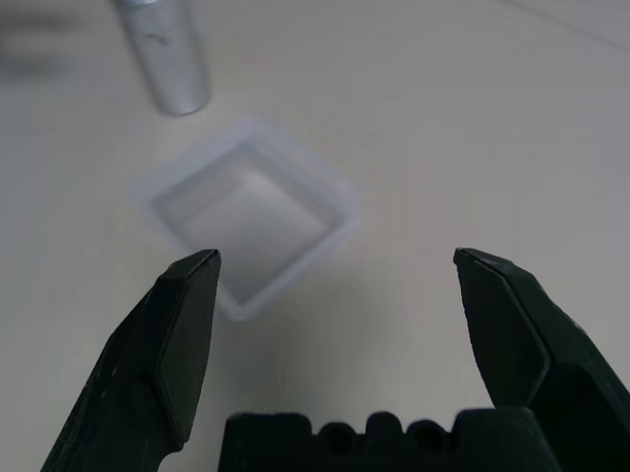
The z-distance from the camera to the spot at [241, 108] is 35.4 cm.
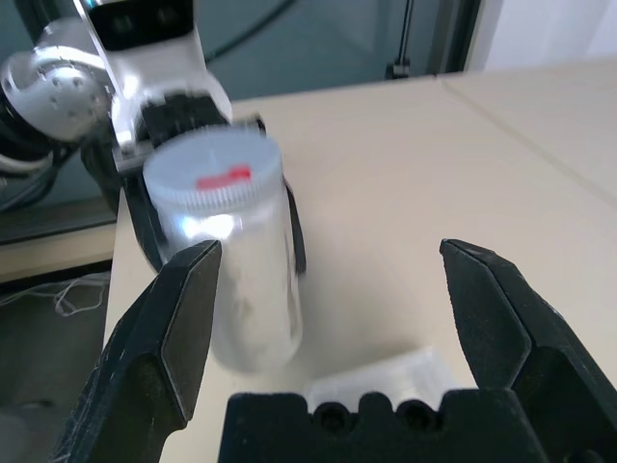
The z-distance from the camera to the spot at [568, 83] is 74.0 cm.
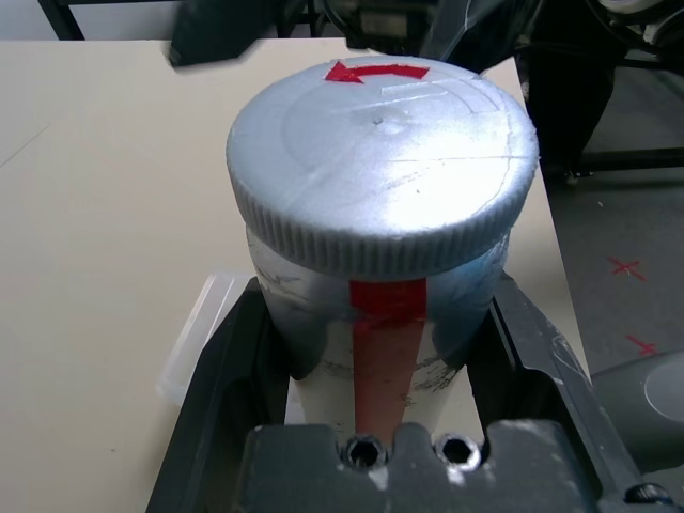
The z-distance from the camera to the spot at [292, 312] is 8.2 cm.
